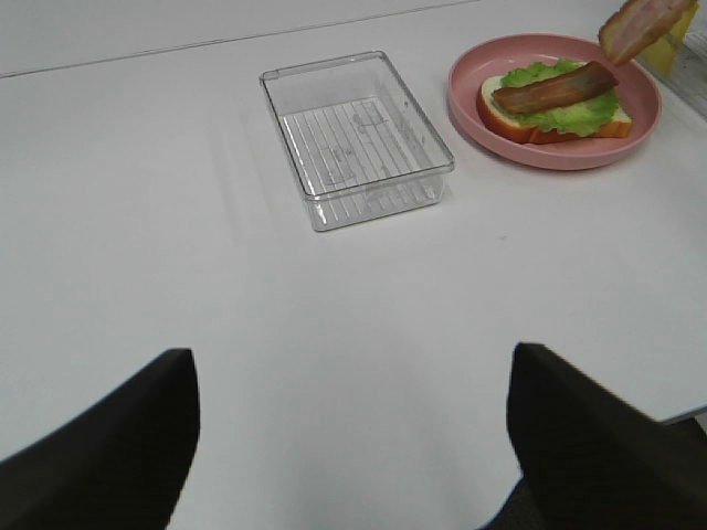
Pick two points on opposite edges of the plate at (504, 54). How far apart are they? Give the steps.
True size ≈ 20.5 cm
Edges: (449, 102), (661, 102)
Size in the image = 661 - 449 = 212 px
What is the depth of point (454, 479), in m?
0.340
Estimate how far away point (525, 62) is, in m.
0.626
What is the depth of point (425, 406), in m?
0.370
